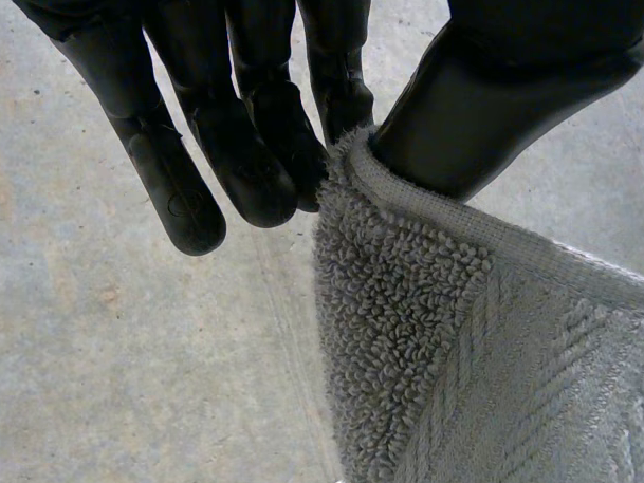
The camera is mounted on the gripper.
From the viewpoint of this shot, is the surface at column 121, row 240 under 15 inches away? No
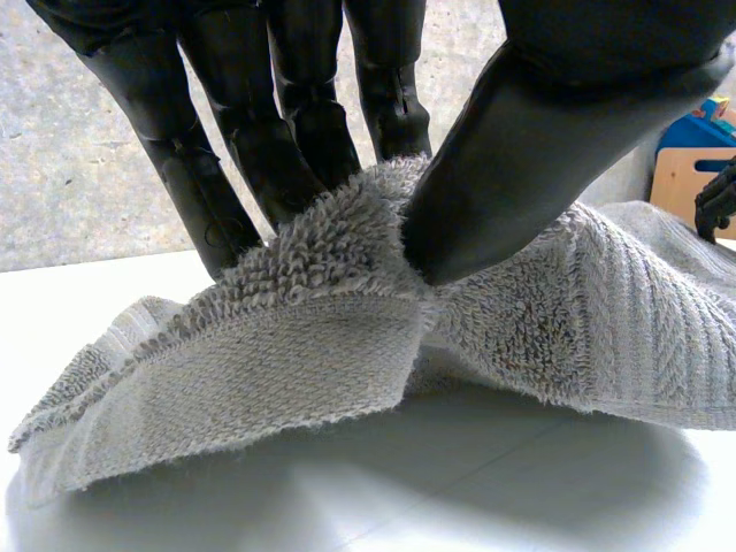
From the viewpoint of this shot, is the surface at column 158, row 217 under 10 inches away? No
